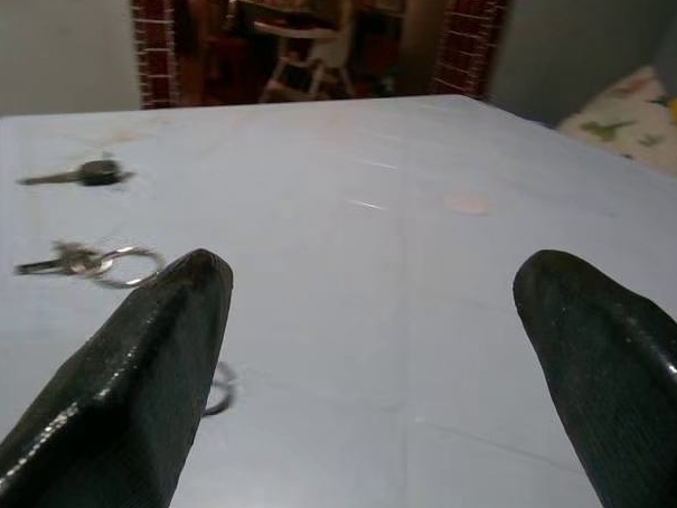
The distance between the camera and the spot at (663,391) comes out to 6 cm.
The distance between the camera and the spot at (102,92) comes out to 90 cm.
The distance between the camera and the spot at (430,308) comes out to 30 cm.
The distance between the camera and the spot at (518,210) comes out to 46 cm.
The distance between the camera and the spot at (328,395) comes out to 23 cm.
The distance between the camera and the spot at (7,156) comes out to 44 cm.
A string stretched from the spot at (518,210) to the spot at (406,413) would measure 30 cm.
